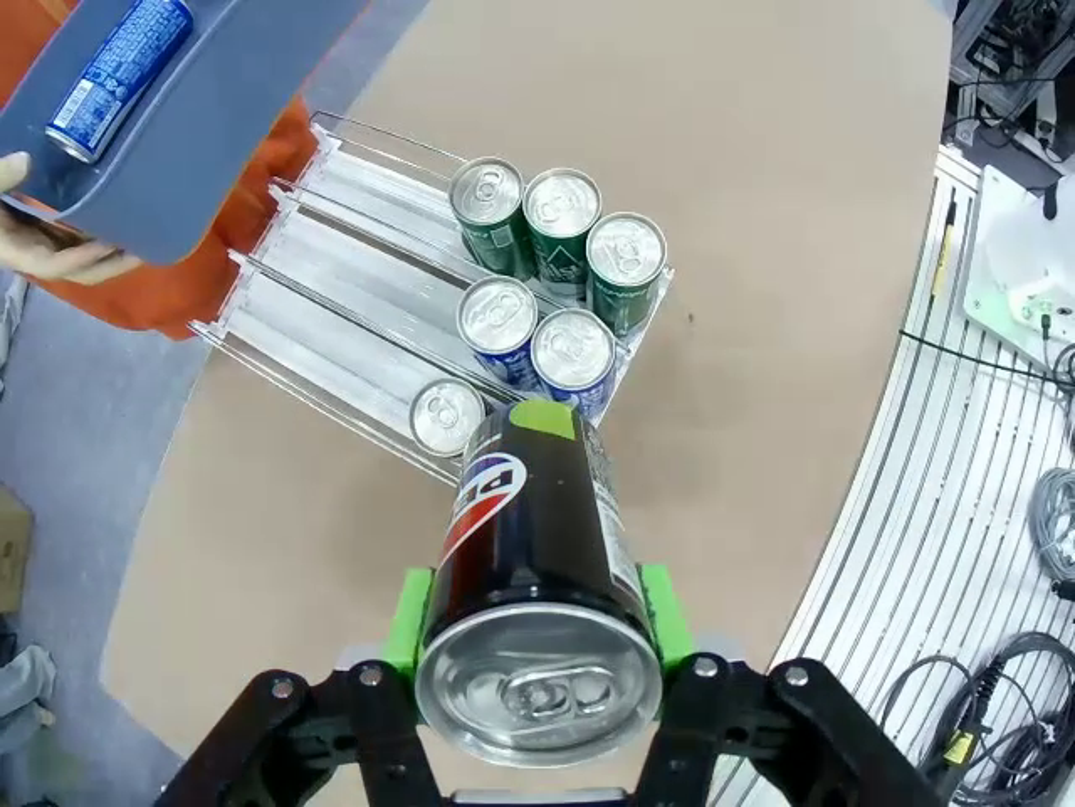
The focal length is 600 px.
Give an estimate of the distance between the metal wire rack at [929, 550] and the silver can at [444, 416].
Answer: 0.571 m
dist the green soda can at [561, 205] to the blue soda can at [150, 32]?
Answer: 0.333 m
